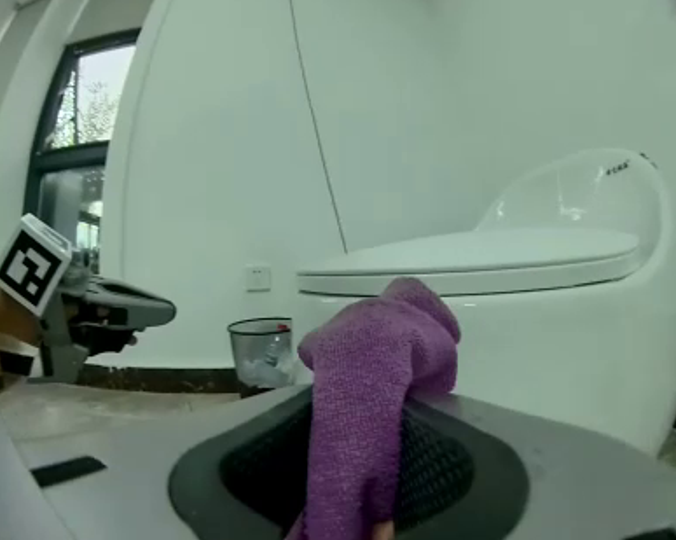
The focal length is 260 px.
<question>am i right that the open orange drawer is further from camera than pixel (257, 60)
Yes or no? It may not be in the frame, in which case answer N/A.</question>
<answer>N/A</answer>
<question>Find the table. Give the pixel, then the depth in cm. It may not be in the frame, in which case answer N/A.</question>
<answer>N/A</answer>
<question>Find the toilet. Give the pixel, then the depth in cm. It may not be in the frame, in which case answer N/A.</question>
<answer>(556, 297), 14.9 centimetres</answer>
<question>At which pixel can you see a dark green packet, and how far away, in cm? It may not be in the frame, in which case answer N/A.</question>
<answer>N/A</answer>
